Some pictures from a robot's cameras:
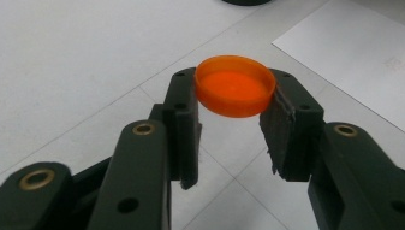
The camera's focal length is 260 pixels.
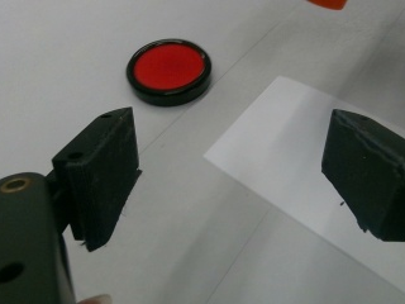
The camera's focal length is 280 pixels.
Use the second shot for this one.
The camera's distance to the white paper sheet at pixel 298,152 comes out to 18.6 cm.
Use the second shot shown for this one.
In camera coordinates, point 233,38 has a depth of 25.9 cm.
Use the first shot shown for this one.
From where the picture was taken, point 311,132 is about 7.4 cm away.
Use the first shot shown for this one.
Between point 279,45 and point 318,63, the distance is 3.3 cm.
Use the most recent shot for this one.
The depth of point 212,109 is 21.2 cm.
